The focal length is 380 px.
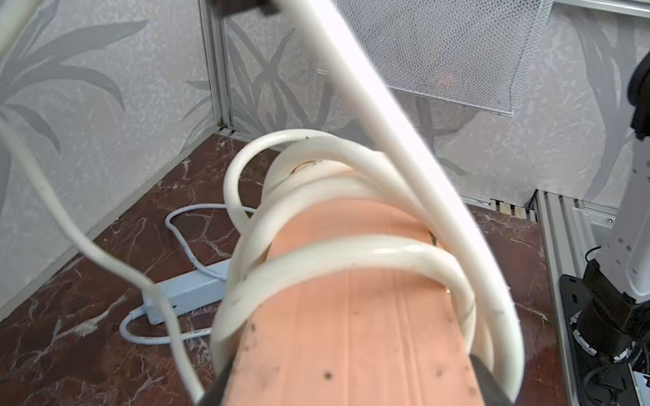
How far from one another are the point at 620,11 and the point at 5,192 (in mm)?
903

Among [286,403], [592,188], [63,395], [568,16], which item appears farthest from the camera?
[592,188]

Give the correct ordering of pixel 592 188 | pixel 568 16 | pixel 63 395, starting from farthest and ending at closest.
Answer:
pixel 592 188 > pixel 568 16 > pixel 63 395

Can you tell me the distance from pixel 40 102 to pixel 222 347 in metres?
0.595

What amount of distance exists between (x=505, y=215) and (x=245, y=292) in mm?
725

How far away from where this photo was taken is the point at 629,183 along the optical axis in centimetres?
34.8

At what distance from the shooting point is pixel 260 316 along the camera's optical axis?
8.7 cm

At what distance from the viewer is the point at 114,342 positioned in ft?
1.705

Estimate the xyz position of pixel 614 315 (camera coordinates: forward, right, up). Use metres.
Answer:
(0.449, 0.353, -0.127)

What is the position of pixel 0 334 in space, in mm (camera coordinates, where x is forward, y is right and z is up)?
(522, -399, -149)

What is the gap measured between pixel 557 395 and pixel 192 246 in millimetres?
552

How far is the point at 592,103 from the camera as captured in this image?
634 millimetres

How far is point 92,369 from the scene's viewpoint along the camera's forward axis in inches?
19.51

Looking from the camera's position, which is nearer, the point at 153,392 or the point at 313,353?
the point at 313,353

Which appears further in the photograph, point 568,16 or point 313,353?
point 568,16

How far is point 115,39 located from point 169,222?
0.290m

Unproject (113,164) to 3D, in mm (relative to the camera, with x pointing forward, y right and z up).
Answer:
(682, -362, 66)

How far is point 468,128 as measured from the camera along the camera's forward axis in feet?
2.443

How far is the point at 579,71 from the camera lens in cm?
61.1

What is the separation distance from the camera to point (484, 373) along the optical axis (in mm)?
79

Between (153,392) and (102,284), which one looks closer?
(153,392)

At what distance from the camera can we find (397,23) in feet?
2.156

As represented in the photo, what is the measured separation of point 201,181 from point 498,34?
590mm
